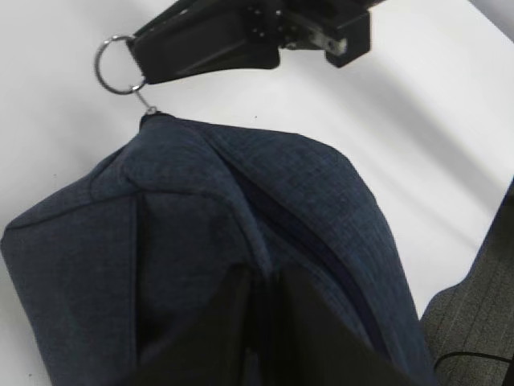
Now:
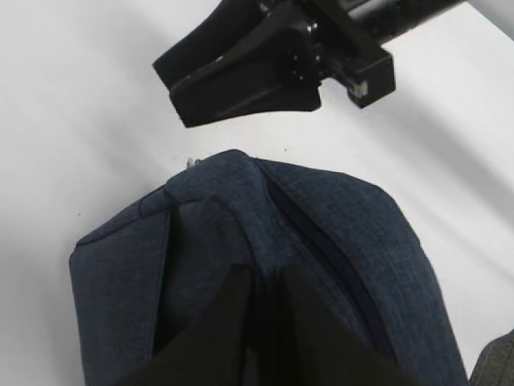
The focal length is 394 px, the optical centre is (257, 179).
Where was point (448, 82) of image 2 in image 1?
[420, 54]
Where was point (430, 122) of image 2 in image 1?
[401, 92]
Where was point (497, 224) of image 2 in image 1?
[459, 188]
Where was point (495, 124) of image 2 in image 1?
[462, 94]
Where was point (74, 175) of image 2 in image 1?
[57, 138]
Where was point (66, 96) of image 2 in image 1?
[47, 62]
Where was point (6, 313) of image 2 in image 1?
out of view
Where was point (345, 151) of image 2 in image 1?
[319, 119]
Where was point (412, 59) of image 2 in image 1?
[386, 31]
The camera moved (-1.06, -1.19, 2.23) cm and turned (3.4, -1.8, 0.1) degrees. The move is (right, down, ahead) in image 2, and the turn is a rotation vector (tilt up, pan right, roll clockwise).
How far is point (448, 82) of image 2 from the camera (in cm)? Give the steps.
Same point in image 1: (420, 54)
Lens distortion: small
Corrected for the turn = (420, 54) rotated by (-3.4, 1.8, -0.1) degrees = (432, 78)
Shift in x = 432 − 448 = -16 px
Pixels from centre = 432 − 257 = 175 px
Depth = (focal length × move right − pixels from centre × move ahead) ÷ shift = (394 × (-1.06) − 175 × 2.23) ÷ (-16) = (-417.64 − 390.25) ÷ (-16) = -807.89 ÷ (-16) = 50.5 cm
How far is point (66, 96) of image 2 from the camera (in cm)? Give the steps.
Same point in image 1: (47, 62)
Lens distortion: small
Corrected for the turn = (47, 62) rotated by (-3.4, 1.8, -0.1) degrees = (66, 89)
Shift in y = 89 − 96 = -7 px, too small to triangulate
Estimated depth ≈ 37.7 cm
